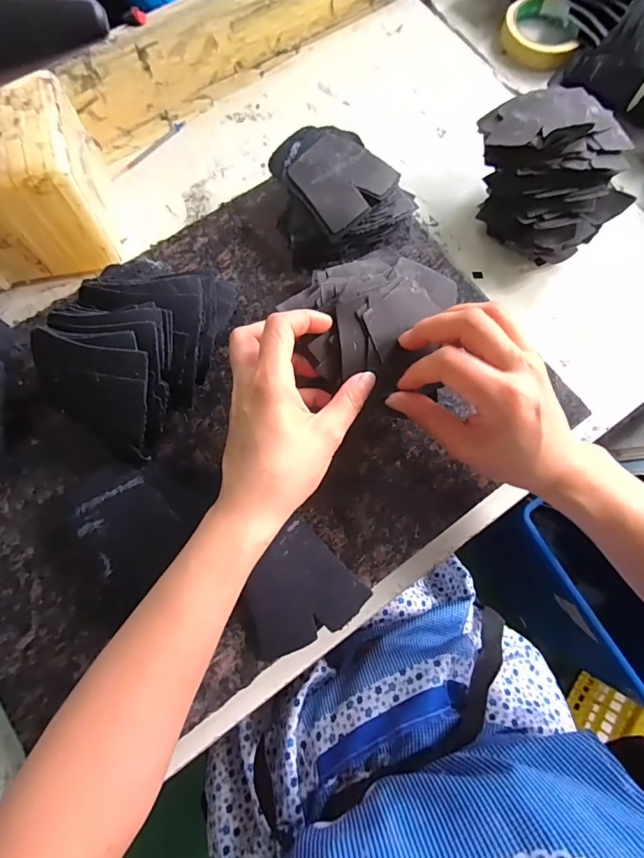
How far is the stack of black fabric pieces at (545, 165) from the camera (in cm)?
38.3
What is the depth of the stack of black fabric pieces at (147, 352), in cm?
32.3
